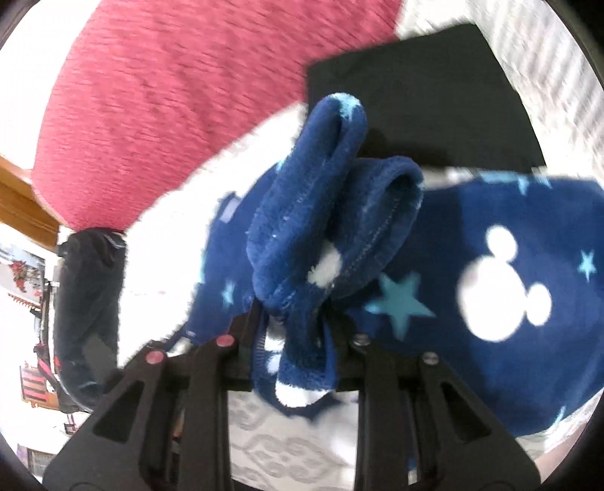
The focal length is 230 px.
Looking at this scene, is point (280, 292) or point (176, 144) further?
point (176, 144)

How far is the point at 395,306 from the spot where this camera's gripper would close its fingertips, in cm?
8.9

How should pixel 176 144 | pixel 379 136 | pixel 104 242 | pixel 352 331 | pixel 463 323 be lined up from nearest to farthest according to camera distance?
1. pixel 352 331
2. pixel 463 323
3. pixel 379 136
4. pixel 176 144
5. pixel 104 242

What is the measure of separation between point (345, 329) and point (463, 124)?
24.0 centimetres

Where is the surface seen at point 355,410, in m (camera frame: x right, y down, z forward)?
(0.050, 0.139, 0.150)

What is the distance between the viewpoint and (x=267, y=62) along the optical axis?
0.262 m

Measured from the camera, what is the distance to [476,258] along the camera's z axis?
5.73 inches

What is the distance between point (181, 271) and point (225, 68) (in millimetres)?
375

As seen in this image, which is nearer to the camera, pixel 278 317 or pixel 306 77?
pixel 278 317

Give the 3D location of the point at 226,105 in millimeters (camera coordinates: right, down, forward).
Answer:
(-114, -228, 321)

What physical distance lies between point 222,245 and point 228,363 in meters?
0.208

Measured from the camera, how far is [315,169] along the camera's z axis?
0.091m

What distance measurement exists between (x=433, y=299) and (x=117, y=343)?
0.745m

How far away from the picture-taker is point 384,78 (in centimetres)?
23.5

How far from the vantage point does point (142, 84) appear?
255mm

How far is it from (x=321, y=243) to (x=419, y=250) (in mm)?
113

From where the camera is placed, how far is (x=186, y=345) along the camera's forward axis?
0.247 metres

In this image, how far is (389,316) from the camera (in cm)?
16.7

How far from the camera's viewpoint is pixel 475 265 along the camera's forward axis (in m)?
0.145

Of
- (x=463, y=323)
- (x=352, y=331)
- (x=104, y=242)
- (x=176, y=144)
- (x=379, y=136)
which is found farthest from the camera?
(x=104, y=242)

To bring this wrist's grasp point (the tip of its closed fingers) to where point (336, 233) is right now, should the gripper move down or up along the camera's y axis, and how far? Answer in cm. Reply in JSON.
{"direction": "up", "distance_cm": 4.1}

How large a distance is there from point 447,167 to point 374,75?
0.572 feet

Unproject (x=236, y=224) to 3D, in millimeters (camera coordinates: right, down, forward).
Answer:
(-68, -22, 262)

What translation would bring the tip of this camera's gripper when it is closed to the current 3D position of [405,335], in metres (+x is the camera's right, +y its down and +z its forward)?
(0.085, 0.035, 0.025)

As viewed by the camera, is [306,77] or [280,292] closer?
[280,292]

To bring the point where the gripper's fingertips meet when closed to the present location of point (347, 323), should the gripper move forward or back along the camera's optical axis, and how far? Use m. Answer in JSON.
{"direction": "back", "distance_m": 0.033}

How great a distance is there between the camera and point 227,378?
0.066m
